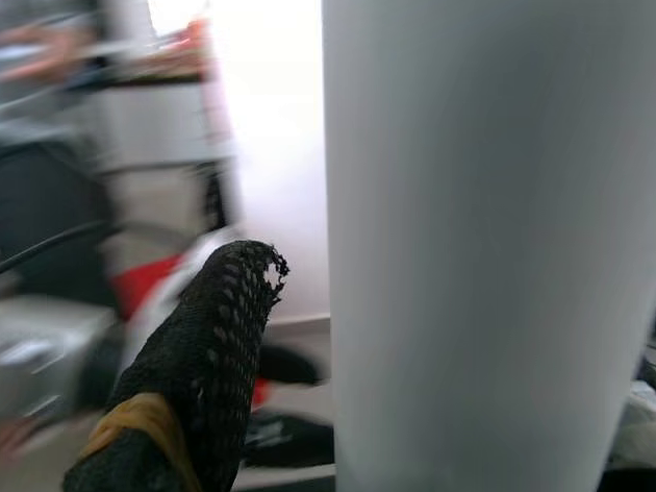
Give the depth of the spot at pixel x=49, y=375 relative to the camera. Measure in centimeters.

22.6 cm

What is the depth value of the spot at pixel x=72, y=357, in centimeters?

22.6 cm

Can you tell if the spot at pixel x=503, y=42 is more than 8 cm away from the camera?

yes

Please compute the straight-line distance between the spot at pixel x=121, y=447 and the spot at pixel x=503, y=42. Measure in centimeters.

13.9 cm

